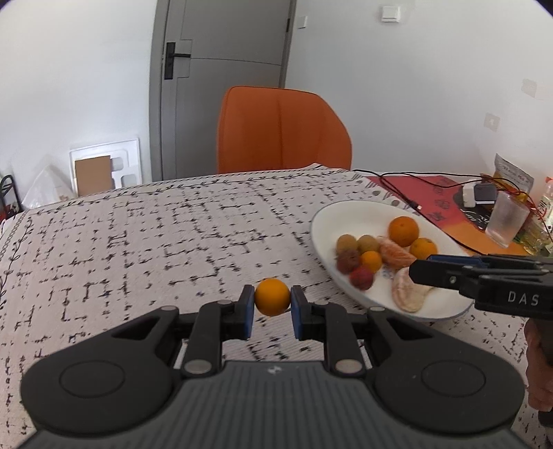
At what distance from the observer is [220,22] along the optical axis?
1127 millimetres

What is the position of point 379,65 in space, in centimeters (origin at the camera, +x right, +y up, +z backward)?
(45.9, 71.7, -88.2)

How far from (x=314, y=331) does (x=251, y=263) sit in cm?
16.6

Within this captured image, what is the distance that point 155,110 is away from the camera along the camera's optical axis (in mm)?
1272

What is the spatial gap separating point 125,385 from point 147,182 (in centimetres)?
166.3

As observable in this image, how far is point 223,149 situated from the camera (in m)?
0.592

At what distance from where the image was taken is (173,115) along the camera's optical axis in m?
1.342

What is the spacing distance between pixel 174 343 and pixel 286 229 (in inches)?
9.60

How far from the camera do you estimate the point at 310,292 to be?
23.6cm

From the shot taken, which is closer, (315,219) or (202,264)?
(202,264)

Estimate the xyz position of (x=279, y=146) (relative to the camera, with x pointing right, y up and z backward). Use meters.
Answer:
(0.015, 0.256, -0.759)

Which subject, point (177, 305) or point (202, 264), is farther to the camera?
point (202, 264)

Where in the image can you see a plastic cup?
(506, 225)

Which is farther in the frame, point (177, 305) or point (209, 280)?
point (209, 280)

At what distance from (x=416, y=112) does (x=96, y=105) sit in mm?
1614

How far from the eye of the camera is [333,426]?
0.039 m

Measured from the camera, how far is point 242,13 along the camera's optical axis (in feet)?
3.751

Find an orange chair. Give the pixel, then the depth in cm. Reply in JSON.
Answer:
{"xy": [282, 130], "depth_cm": 75.5}

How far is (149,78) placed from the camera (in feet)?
3.775

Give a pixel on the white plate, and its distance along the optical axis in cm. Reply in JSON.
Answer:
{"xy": [332, 221], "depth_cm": 29.7}
